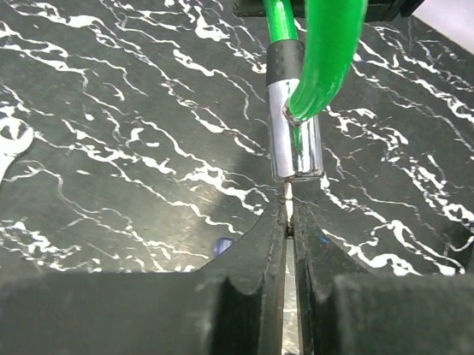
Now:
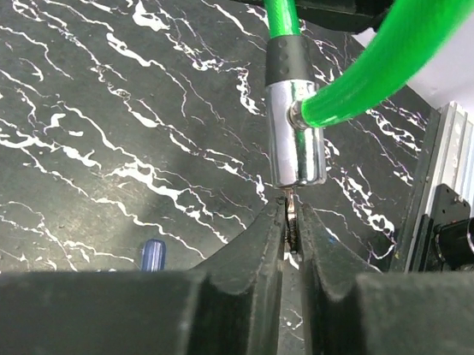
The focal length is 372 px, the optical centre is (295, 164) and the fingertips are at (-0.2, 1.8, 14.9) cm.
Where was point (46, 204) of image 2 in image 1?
[132, 208]
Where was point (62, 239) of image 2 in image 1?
[146, 239]
